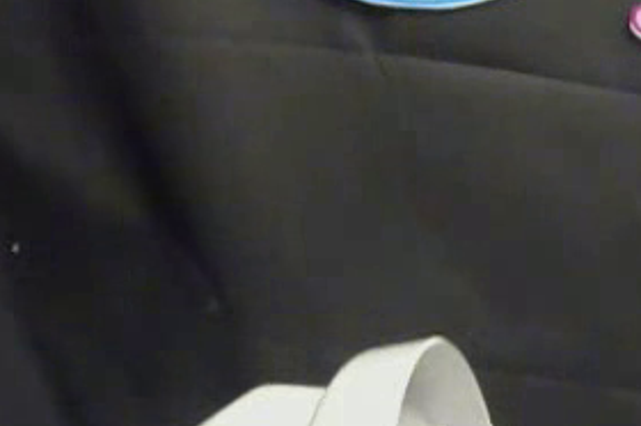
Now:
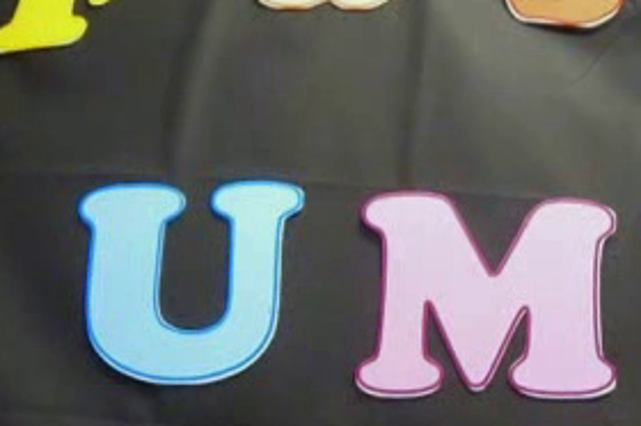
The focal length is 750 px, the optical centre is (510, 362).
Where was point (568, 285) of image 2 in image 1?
out of view
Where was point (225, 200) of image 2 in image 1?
out of view
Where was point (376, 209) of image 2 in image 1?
out of view
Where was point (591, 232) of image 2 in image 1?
out of view
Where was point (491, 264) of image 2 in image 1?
out of view
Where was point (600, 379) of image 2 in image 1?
out of view
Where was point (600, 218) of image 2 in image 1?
out of view
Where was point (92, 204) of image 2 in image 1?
out of view
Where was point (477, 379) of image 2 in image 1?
out of view
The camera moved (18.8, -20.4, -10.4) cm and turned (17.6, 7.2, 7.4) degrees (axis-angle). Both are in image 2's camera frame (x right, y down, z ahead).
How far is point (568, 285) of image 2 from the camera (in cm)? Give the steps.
Same point in image 1: out of view, so can't triangulate
Estimated depth ≈ 100.2 cm
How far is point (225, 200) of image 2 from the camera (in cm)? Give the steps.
Same point in image 1: out of view, so can't triangulate
Estimated depth ≈ 94.4 cm
